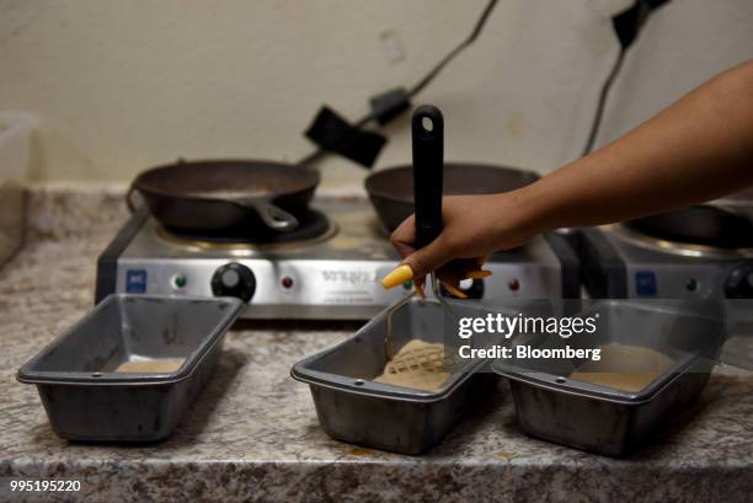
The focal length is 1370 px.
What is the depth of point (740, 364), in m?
1.319
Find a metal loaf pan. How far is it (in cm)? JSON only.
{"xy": [614, 406], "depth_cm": 113.1}
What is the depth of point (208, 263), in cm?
139.5
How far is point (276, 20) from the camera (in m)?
1.597
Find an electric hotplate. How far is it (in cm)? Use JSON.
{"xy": [310, 266], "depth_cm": 139.5}
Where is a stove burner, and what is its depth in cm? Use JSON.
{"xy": [258, 239], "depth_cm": 143.3}
